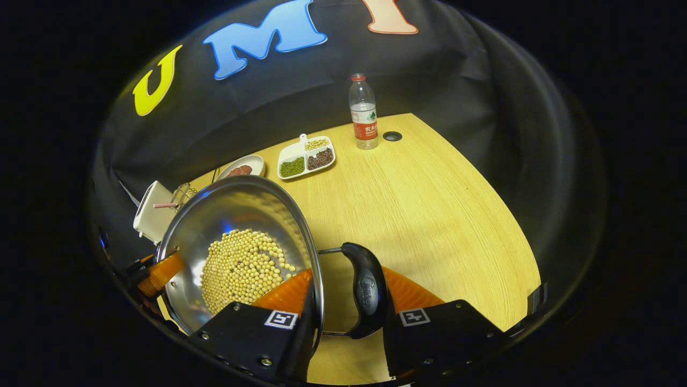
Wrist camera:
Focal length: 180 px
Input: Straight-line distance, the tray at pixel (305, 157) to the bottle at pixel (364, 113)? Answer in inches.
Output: Approx. 7.7 in.
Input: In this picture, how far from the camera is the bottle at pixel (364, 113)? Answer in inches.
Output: Approx. 13.5 in.
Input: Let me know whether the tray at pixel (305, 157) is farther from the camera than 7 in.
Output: Yes.
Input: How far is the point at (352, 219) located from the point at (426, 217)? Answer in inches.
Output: Approx. 5.3 in.
